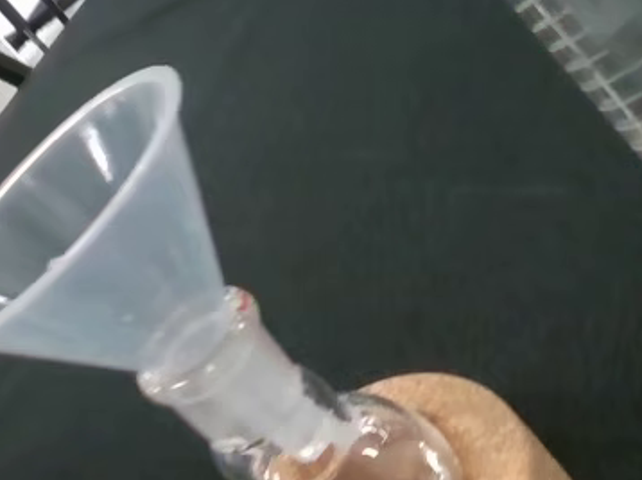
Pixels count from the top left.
[request] Is the spot at (8, 33) farther from the camera than the spot at (47, 255), or is it the other way around?
[reply] spot at (8, 33)
[request] How much distance separates the camera from the spot at (467, 403)? In centimetres, please. No need to be exact. Digits only.
[reply] 24
[request] Find the funnel and give the pixel.
[reply] (79, 258)
